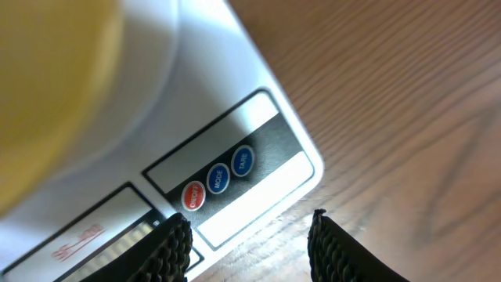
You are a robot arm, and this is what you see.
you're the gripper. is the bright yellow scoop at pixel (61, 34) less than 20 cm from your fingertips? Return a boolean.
True
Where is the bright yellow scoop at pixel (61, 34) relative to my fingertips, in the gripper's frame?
6.6 cm left, 6.7 cm up, 2.4 cm forward
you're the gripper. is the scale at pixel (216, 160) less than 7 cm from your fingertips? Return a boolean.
True
